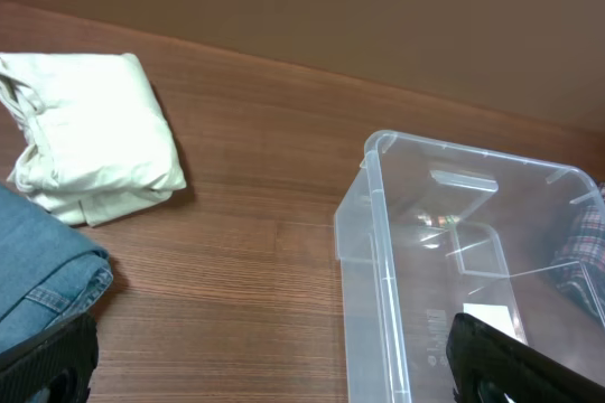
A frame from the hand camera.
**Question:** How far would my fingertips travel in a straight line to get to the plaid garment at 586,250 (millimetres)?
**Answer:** about 426 millimetres

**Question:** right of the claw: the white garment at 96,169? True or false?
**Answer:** false

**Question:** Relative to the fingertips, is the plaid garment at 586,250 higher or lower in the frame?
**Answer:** higher

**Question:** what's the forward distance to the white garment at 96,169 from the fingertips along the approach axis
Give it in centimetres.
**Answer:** about 24.9 centimetres

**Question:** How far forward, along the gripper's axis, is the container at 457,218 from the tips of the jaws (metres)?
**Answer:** about 0.345 metres

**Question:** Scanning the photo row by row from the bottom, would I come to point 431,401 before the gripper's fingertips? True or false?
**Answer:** true

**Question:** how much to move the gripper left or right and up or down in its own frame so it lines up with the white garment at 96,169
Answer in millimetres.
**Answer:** 169 millimetres left, then 50 millimetres down

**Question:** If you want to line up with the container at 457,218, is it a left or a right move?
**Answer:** right

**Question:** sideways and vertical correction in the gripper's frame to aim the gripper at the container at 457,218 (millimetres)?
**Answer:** 237 millimetres right, then 155 millimetres down

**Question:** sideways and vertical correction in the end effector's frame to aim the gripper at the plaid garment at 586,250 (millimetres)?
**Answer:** 322 millimetres right, then 136 millimetres down

